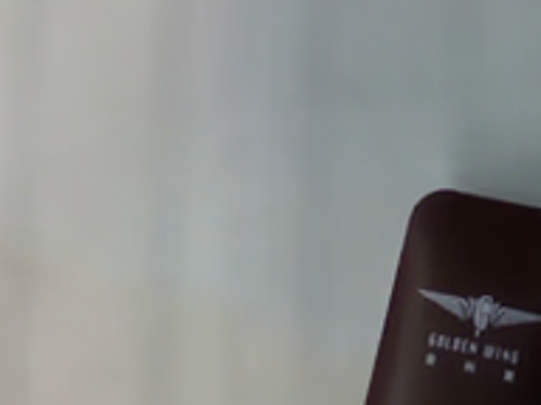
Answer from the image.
### What is the depth value of pixel (528,215) (centimetres)?
30.6

### What is the true 3D distance from pixel (224,322) to pixel (528,215) (centimetres)?
8.7

### the camera and pixel (224,322) more than 14 cm apart? Return a boolean.
True

### If I'm looking through this camera, how far away is pixel (193,158) (centimetres)?
34.7

### How far is pixel (133,237) from where the picture was taken (centimetres)?
34.8

### Calculate the distance from pixel (364,52) to pixel (193,158). (Unit: centimetres)
5.4

### How far is pixel (52,99) located from pixel (133,237) (centimetres)?
4.4

